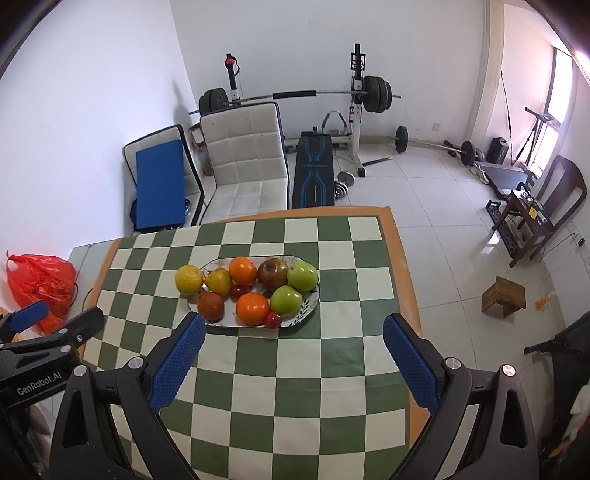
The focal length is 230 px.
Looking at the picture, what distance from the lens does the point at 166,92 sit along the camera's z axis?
1239mm

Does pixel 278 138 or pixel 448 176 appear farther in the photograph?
pixel 448 176

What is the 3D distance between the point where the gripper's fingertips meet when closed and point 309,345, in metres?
0.299

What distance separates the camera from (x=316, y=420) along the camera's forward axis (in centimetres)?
30.8

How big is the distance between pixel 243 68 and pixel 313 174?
1.190 metres

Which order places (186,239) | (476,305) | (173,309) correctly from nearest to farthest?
(173,309) → (186,239) → (476,305)

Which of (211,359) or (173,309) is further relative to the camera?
(173,309)

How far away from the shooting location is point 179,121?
151.3 centimetres

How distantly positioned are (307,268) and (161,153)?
39.46 inches

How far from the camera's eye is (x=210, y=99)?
1.365 metres

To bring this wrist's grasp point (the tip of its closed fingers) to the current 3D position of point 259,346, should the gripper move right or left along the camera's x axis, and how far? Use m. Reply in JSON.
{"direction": "left", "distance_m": 0.064}

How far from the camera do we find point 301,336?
15.93 inches

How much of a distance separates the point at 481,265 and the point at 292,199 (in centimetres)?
143.5

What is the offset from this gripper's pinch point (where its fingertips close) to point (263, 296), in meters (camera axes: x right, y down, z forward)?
(-0.055, 0.049, 0.280)

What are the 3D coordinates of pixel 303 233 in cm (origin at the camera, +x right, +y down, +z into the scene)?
(2.5, -3.9, 54.6)

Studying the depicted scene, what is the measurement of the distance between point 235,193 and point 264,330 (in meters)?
0.882

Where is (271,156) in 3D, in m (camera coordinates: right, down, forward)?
(-0.106, -0.470, 1.067)

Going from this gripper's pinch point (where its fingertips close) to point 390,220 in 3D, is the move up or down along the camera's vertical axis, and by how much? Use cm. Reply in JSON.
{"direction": "up", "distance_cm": 11.1}

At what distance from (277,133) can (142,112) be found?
97.3 centimetres

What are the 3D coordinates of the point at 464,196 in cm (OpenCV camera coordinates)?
(155.4, -48.3, 158.4)

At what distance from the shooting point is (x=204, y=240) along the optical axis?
0.566 meters

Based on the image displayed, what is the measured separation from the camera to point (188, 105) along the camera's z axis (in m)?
1.619

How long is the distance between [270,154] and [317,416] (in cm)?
107.9

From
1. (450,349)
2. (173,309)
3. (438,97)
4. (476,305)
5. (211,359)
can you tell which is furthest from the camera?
(438,97)

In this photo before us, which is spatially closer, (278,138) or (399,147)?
(278,138)

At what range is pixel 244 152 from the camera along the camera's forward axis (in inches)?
41.64

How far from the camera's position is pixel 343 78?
156.1 cm
